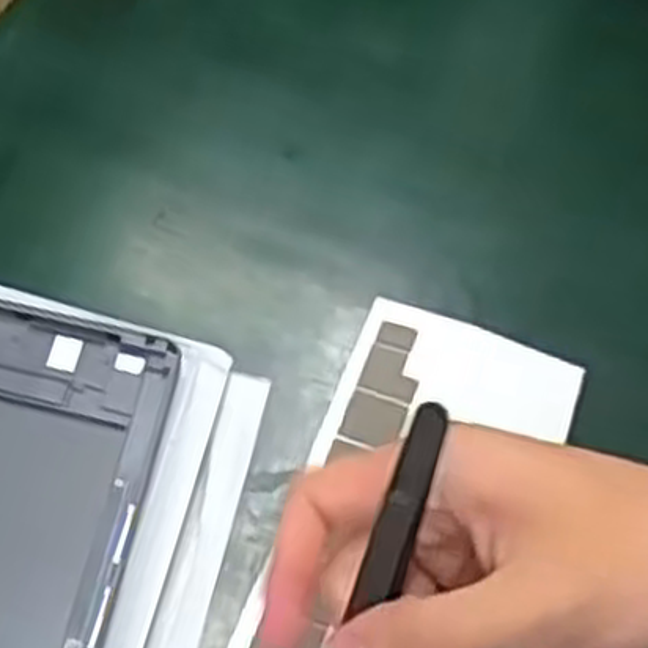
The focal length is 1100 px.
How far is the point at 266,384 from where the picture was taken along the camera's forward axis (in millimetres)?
409

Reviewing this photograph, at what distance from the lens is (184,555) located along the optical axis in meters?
0.36

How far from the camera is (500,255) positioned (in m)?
0.46

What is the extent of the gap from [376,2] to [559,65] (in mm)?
91

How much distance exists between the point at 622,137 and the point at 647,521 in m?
0.26

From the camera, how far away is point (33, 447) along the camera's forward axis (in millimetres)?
369

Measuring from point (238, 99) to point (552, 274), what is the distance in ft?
0.51

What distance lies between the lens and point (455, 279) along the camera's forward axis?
17.58 inches

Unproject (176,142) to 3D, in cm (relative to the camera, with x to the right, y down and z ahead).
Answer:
(-6.4, -7.9, 46.9)

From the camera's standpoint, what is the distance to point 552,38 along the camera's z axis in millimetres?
541

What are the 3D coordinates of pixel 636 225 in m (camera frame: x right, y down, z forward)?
(0.130, -0.042, 0.491)

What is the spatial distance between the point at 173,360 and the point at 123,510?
0.06 meters

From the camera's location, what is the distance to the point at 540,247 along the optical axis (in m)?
0.47

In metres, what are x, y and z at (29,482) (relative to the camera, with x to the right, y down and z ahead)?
(-0.100, 0.054, 0.363)

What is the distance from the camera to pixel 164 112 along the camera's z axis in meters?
0.47

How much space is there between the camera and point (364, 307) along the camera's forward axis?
43.1 centimetres

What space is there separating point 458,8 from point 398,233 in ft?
0.50
